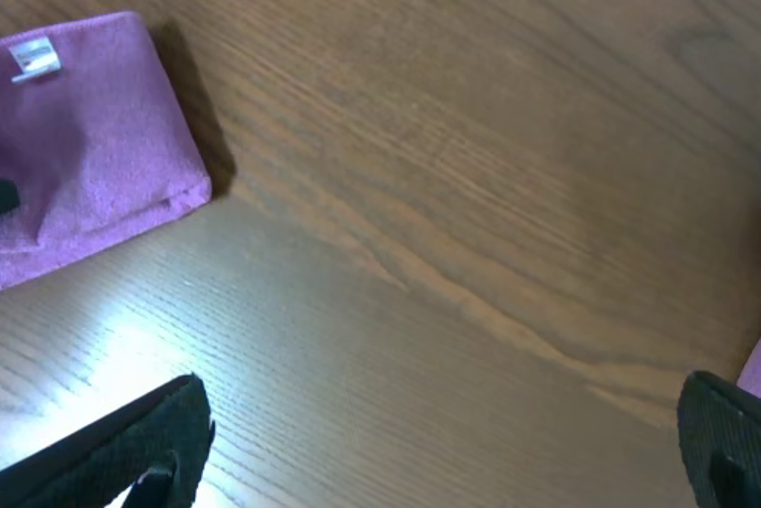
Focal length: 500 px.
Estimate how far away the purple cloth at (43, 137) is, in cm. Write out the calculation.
Actual size: about 13.2 cm
Endpoints: (7, 39), (87, 255)
Apparent size = sqrt((87 - 7)^2 + (255 - 39)^2) = 230 px
Depth = focal length * actual size / apparent size = 500 * 13.2 / 230 = 28.7 cm
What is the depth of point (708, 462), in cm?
8.2
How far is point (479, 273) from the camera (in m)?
0.342
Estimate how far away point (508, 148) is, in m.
0.352
